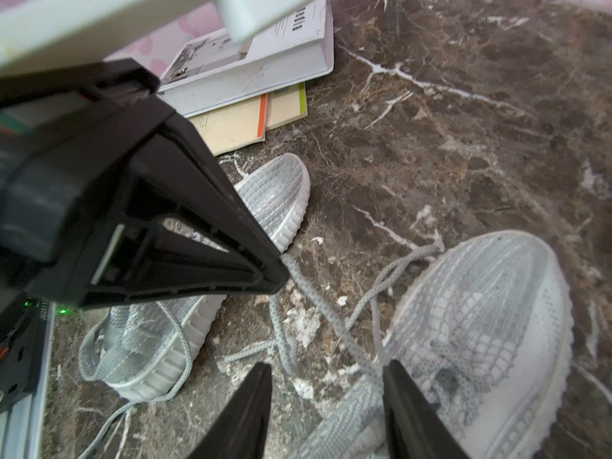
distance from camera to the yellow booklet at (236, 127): 366mm.
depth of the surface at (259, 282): 122mm.
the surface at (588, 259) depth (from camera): 169mm.
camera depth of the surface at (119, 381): 203mm.
